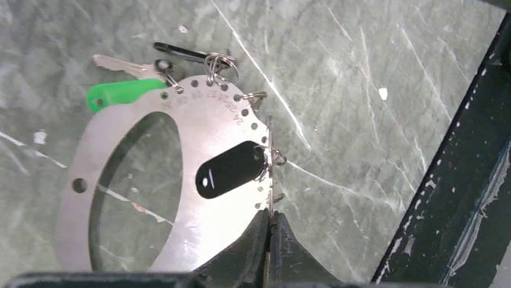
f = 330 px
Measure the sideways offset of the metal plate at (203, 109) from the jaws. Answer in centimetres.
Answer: Roughly 5 centimetres left for the metal plate at (203, 109).
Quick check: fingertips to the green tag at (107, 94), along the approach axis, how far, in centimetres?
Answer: 8 centimetres or so.
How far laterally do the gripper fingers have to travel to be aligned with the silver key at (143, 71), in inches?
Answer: I'd say 3 inches left.
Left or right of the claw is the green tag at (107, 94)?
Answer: For the green tag at (107, 94), it's left.
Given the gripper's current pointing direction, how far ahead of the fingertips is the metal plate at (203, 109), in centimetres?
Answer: 8 centimetres or so.
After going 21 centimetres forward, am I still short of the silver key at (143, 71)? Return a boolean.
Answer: False
